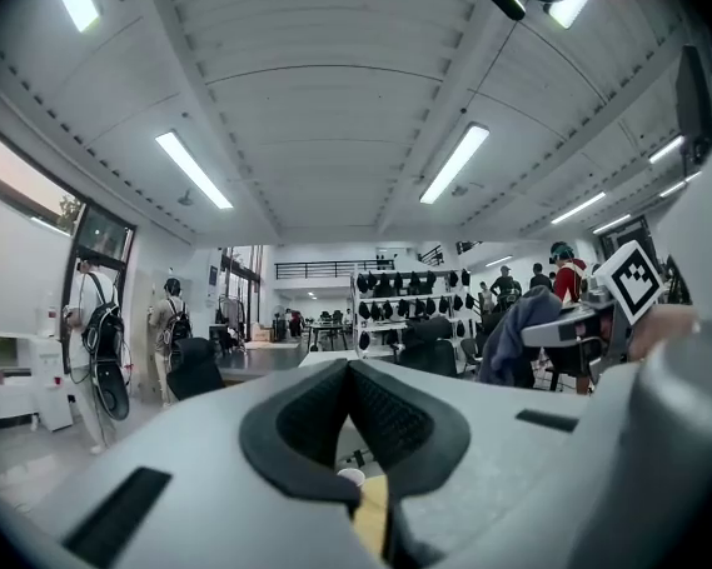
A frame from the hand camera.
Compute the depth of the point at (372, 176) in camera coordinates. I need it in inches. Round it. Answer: 89in
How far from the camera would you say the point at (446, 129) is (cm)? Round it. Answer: 142cm
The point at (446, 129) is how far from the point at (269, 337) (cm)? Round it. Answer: 743cm
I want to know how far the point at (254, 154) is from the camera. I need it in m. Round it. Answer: 1.66m
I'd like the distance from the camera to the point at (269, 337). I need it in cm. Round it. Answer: 656cm
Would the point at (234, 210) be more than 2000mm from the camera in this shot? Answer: yes
